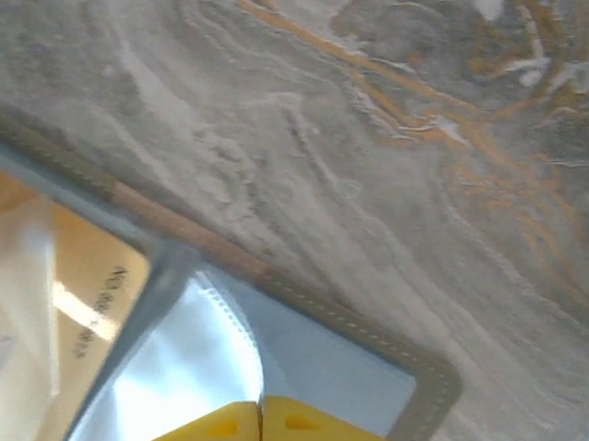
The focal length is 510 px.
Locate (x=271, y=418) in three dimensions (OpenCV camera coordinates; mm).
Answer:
(-4, 32, 82)

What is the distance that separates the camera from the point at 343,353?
5.25 inches

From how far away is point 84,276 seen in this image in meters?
0.116

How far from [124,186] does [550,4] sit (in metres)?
0.110

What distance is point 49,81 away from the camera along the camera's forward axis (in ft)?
0.409

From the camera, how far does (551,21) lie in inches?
4.90

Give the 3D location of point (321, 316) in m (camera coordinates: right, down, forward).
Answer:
(0.007, 0.025, 0.132)

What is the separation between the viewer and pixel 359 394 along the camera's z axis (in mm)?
135

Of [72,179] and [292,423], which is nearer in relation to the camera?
[292,423]

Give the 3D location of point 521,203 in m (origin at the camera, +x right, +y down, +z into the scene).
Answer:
(0.055, -0.004, 0.130)

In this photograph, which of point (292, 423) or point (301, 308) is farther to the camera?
point (301, 308)

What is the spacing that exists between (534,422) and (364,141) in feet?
0.282

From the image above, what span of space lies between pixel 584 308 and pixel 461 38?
0.074 m

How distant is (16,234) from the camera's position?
11.5 cm

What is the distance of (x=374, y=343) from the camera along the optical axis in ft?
0.438

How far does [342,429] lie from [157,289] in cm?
6.3

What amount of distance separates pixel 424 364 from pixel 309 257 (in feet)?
0.135

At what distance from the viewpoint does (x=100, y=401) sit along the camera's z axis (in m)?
0.123

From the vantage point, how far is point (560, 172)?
0.423 ft

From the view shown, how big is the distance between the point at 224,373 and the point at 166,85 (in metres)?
0.073

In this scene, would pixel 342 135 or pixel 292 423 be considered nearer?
pixel 292 423
